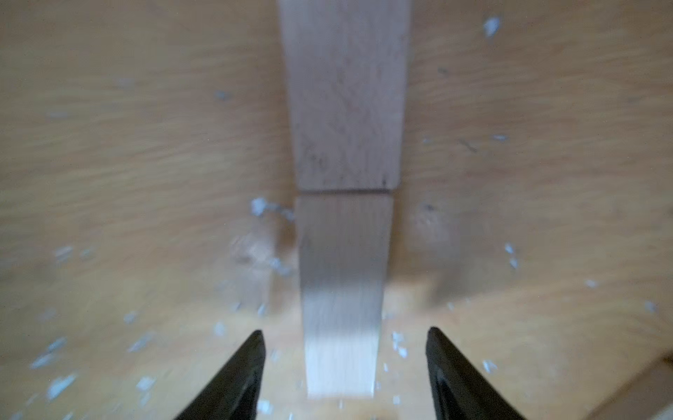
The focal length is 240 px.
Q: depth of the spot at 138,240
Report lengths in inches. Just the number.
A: 3.5
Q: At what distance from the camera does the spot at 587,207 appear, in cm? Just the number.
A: 8.7
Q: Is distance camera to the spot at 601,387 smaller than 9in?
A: Yes
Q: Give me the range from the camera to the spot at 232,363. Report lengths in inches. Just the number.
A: 3.0
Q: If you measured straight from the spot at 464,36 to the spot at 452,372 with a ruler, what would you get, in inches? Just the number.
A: 3.7
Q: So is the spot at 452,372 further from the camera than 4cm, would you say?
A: Yes
